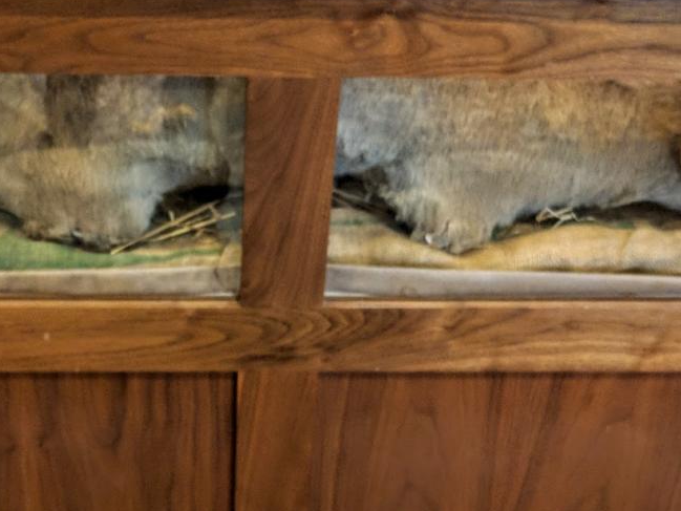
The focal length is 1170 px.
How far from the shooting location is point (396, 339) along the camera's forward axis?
94 cm

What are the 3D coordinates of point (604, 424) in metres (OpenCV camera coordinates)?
(0.23, 0.14, 1.02)

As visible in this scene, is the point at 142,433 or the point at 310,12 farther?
the point at 142,433

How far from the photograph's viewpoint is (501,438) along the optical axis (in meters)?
1.02

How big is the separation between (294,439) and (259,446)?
0.10 feet

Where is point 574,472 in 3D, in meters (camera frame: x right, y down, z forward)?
(0.21, 0.19, 1.06)

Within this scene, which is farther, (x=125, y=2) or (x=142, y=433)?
(x=142, y=433)

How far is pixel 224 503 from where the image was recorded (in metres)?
1.05

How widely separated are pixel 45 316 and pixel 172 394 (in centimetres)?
13

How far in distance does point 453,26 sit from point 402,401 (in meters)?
0.34

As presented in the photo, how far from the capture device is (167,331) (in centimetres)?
92

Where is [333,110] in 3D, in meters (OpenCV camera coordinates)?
(-0.01, -0.10, 0.83)

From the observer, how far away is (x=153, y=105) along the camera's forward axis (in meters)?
0.88

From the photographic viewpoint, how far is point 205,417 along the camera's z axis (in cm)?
98

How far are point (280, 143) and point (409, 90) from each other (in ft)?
0.42

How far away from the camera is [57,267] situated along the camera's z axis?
918mm

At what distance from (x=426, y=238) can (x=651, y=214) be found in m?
0.20

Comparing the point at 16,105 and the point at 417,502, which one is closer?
the point at 16,105

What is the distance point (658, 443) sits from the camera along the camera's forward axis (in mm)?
1045

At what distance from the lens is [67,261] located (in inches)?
36.3

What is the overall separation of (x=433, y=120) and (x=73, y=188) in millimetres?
289
